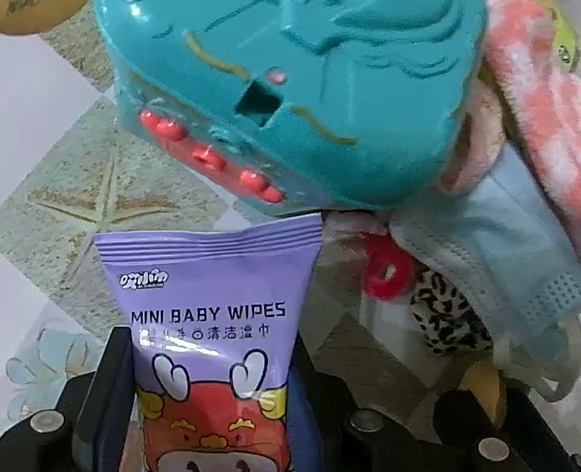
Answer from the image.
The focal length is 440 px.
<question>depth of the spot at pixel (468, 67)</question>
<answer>8.6 cm from the camera.</answer>
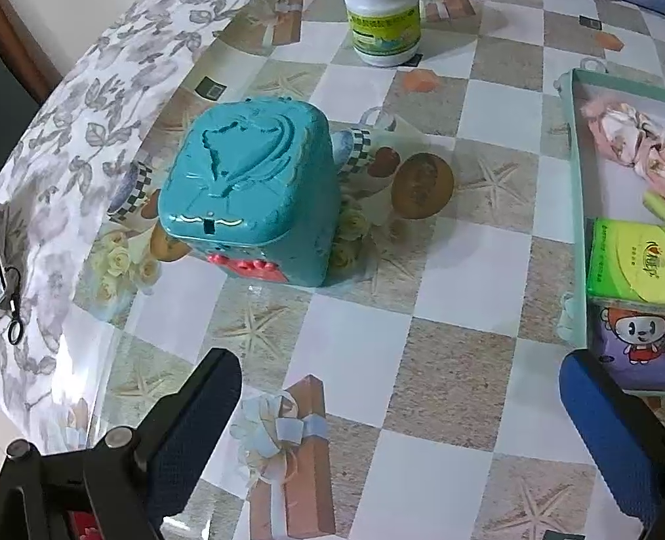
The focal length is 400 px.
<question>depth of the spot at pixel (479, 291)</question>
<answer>22.3 cm from the camera.</answer>
